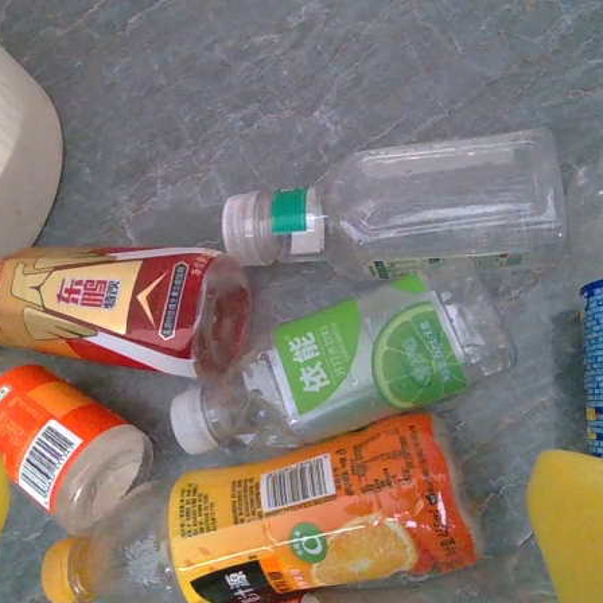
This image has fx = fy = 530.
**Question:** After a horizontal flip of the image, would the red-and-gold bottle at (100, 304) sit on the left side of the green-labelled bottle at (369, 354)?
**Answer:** no

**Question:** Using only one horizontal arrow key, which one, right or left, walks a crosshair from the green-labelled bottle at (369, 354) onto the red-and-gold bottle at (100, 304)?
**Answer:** left

